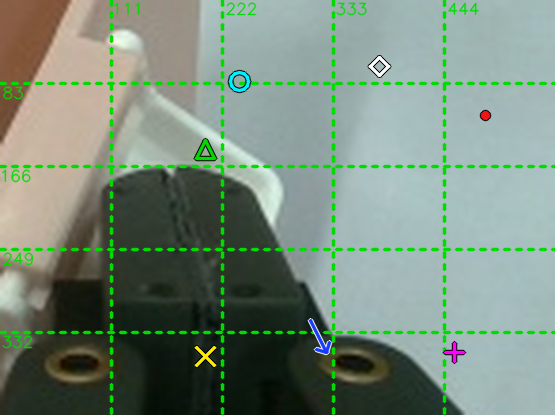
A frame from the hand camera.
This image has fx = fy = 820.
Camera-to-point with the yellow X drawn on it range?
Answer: Roughly 8.3 centimeters.
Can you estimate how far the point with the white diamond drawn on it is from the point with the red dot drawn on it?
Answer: 3.6 centimeters
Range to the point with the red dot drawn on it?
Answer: 26.9 centimeters, roughly.
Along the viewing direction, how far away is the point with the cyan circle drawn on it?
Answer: 26.7 centimeters or so.
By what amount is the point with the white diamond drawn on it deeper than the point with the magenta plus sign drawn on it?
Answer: Roughly 5.4 centimeters farther from the camera.
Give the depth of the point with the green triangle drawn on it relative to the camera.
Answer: Approximately 11.8 centimeters.
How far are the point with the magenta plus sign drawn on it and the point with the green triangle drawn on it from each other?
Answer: The distance is about 12.7 centimeters.
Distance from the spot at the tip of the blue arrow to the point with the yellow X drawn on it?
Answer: Approximately 1.3 centimeters.
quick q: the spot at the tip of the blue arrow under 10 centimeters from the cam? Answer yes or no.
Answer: Yes.
